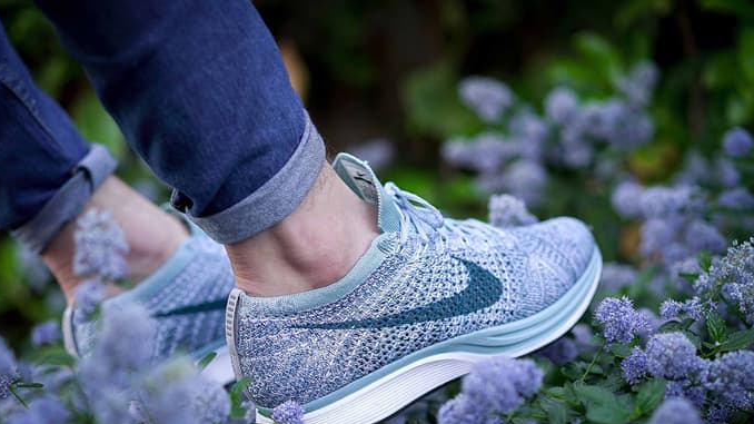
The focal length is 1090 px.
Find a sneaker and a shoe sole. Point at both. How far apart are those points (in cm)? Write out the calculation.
Sneaker: pixel (407, 312), depth ≈ 78.2 cm
Shoe sole: pixel (433, 368), depth ≈ 79.8 cm
Difference across the image ≈ 4.6 cm
Depth difference = 79.8 − 78.2 = 1.6 cm
Distance = √(difference across the image² + depth difference²) = √(4.6² + 1.6²) = 4.9 cm
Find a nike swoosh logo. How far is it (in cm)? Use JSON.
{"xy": [433, 311], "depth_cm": 78.9}
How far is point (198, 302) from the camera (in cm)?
91.2
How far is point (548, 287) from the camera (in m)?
0.832
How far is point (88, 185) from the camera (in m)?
0.904
